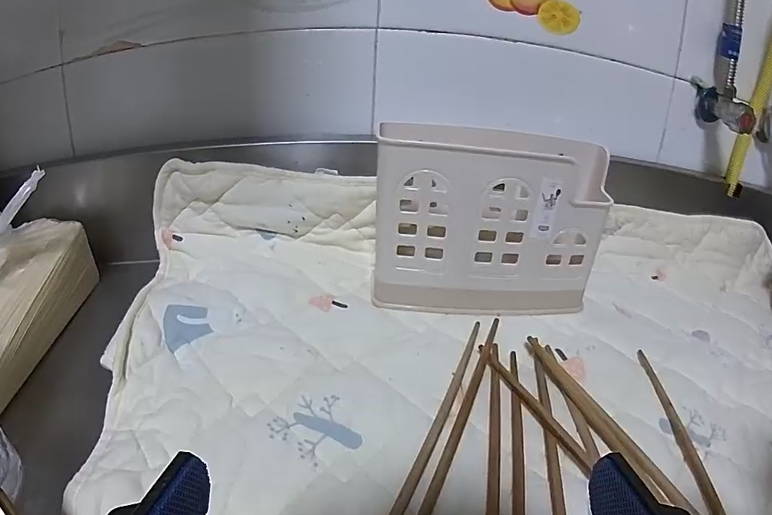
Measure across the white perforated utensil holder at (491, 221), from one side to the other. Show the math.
Real size ≈ 14.6 cm
Edges: (489, 312), (496, 131)
Size in the image = √((496 − 489)² + (312 − 131)²) = 181 px
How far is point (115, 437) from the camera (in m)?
0.24
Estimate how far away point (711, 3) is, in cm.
33.2
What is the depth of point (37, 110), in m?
0.34
